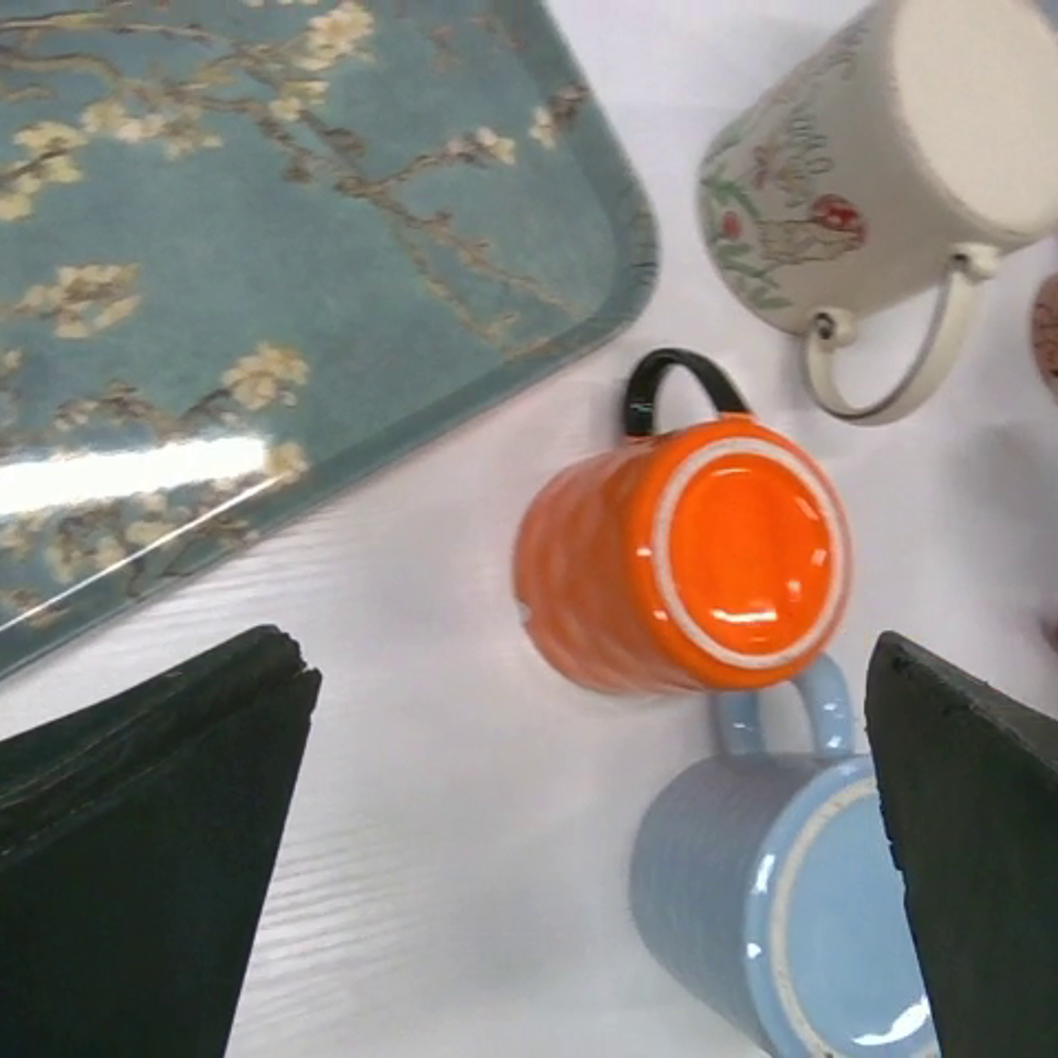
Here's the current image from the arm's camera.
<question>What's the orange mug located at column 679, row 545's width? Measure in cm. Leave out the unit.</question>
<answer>9.8</answer>
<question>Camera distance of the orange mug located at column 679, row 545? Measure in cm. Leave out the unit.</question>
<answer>27.7</answer>
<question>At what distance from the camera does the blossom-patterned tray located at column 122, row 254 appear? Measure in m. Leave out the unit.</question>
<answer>0.287</answer>
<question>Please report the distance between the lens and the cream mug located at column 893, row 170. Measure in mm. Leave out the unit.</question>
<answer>312</answer>
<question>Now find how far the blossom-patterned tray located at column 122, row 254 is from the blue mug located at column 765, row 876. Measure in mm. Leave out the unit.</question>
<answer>268</answer>
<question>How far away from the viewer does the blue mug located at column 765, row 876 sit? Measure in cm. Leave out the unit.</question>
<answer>28.1</answer>
